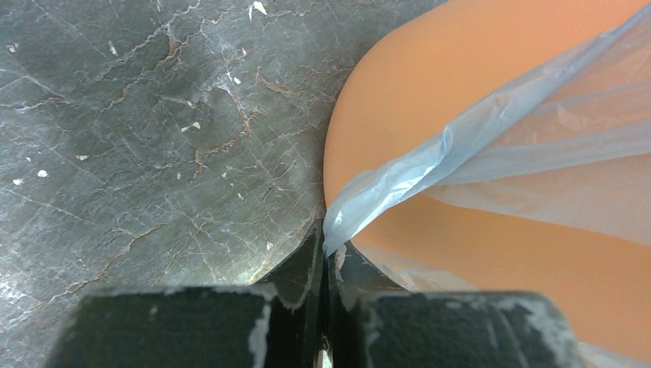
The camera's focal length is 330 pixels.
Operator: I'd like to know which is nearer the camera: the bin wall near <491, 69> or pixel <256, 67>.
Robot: the bin wall near <491, 69>
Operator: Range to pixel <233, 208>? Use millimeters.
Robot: 171 millimeters
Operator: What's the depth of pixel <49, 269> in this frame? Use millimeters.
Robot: 126 millimeters
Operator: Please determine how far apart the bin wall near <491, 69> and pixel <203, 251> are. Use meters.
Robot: 0.154 meters
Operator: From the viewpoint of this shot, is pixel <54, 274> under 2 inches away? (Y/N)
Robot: N
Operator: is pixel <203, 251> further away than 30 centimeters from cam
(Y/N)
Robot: N
